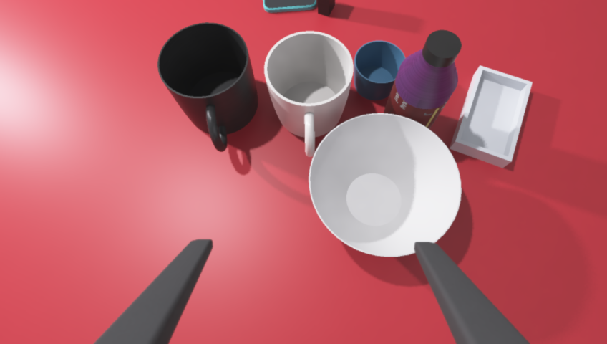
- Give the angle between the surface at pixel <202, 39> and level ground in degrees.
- 90°
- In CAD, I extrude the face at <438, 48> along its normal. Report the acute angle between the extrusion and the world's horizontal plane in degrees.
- 90°
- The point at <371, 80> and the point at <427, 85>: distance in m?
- 0.100 meters
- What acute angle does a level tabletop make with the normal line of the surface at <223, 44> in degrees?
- 1°
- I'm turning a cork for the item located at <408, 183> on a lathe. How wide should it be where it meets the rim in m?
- 0.146 meters
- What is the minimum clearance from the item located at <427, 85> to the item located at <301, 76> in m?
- 0.044 meters
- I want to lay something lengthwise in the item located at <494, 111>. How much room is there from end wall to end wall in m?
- 0.105 meters
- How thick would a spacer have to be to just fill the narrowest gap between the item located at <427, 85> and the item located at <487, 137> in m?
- 0.032 meters
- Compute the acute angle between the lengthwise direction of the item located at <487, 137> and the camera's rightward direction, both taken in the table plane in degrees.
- 66°
